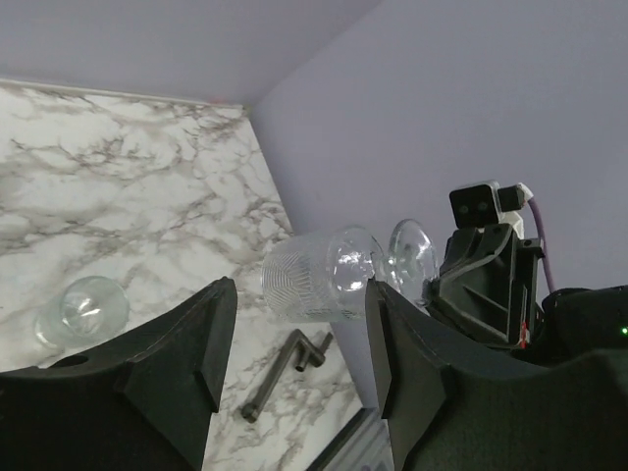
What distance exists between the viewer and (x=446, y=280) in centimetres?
24.7

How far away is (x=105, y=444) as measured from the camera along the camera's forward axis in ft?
0.208

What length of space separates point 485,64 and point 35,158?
67.7 centimetres

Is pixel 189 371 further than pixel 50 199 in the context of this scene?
No

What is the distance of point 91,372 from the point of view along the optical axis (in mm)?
61

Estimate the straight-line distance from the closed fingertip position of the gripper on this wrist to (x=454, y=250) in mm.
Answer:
207

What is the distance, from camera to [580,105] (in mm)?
552

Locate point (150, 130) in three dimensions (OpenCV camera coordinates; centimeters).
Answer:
(-28.7, -19.0, 65.8)

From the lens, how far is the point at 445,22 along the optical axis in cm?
63.3

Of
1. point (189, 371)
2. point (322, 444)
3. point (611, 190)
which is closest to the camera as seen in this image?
point (189, 371)

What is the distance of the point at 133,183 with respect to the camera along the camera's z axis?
60.3cm

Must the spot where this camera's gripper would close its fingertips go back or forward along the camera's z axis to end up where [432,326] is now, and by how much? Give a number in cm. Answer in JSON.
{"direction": "back", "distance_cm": 5.4}

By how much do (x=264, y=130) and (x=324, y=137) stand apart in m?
0.158

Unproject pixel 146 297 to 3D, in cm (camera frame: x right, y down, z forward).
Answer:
(-24.9, 8.4, 55.9)

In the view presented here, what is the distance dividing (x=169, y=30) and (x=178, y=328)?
0.590m

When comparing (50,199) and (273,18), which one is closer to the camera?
(50,199)

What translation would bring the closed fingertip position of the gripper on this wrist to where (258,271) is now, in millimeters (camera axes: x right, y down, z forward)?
(-106, 41, 589)

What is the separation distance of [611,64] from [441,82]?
0.236 m

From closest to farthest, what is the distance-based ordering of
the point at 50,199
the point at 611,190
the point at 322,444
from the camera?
1. the point at 50,199
2. the point at 611,190
3. the point at 322,444

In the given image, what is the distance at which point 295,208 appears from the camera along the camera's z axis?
875 millimetres

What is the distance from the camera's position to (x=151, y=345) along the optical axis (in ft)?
0.273

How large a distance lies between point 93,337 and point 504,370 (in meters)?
0.433

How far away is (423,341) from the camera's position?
0.279 ft

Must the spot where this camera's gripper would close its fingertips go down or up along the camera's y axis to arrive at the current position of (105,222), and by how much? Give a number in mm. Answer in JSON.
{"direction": "up", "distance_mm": 45}

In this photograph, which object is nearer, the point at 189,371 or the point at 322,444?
the point at 189,371

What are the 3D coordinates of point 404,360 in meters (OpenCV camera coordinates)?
(0.021, 0.029, 0.092)

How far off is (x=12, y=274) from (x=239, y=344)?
0.337m
